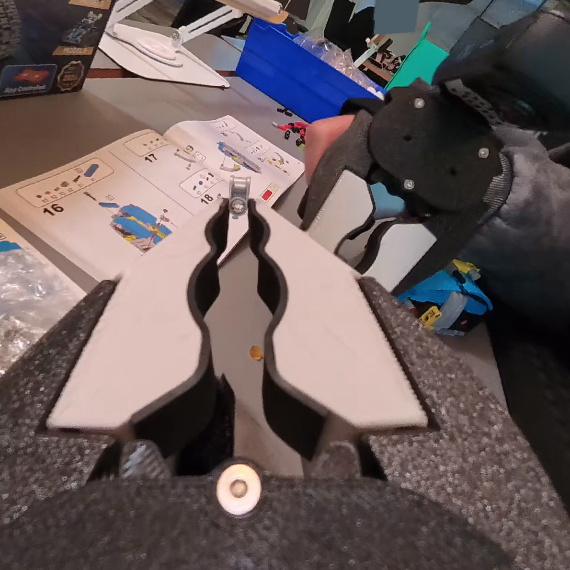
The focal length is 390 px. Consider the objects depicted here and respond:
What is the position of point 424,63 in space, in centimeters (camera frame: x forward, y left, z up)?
(144.1, -52.7, 85.3)

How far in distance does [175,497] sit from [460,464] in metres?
0.042

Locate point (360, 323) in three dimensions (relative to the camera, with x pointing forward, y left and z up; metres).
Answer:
(0.086, -0.016, -0.007)

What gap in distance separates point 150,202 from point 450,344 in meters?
0.293

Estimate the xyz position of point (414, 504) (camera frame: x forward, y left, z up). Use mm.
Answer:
(56, -16, -28)

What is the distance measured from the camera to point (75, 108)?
31.1cm

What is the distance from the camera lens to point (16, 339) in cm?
11.9

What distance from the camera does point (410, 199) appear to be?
0.219 meters

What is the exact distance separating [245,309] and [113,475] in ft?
0.644

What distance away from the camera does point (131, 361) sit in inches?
2.88

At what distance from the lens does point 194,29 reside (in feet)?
1.823

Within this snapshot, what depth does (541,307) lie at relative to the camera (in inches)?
15.48

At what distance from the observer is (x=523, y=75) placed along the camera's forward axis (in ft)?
0.427

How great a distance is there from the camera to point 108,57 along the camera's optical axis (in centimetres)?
42.6

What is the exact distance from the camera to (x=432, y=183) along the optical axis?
0.210 m
